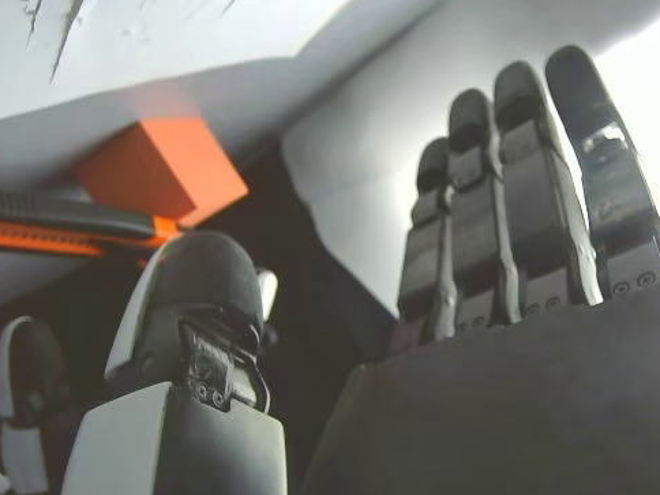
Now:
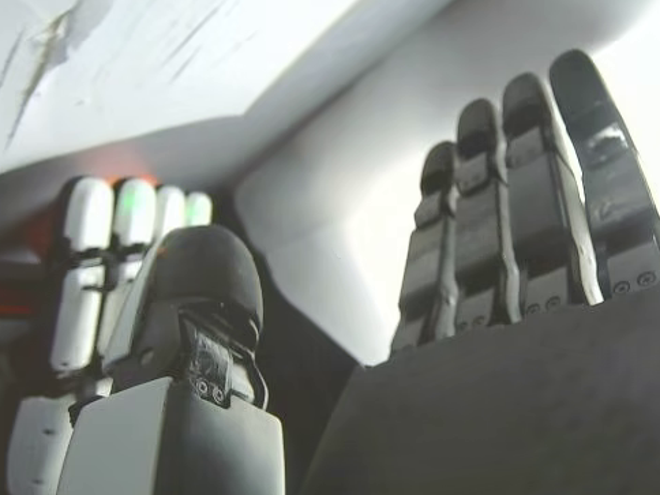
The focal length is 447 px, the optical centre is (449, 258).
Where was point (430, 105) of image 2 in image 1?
[490, 56]
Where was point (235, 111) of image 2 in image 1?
[287, 52]
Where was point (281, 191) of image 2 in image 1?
[329, 141]
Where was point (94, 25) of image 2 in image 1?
out of view
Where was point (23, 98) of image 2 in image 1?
[66, 23]
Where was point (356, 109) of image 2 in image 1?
[411, 57]
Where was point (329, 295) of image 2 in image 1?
[371, 250]
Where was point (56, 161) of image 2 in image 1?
[105, 97]
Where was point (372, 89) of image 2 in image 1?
[430, 35]
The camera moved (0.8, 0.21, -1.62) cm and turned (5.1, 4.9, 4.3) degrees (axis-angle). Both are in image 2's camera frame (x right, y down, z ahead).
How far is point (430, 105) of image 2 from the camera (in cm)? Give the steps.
In image 1: (490, 56)
Lens distortion: small
Without the rotation = (490, 56) rotated by (-5.1, -4.9, -4.3) degrees = (438, 102)
Disparity in x = 438 - 430 = 8 px, too small to triangulate
Depth by eye ~ 41.5 cm
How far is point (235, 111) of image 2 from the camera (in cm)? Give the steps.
In image 1: (287, 52)
Lens distortion: small
Without the rotation = (287, 52) rotated by (-5.1, -4.9, -4.3) degrees = (235, 106)
Disparity in y = 106 - 111 = -5 px, too small to triangulate
Depth by eye ~ 28.9 cm
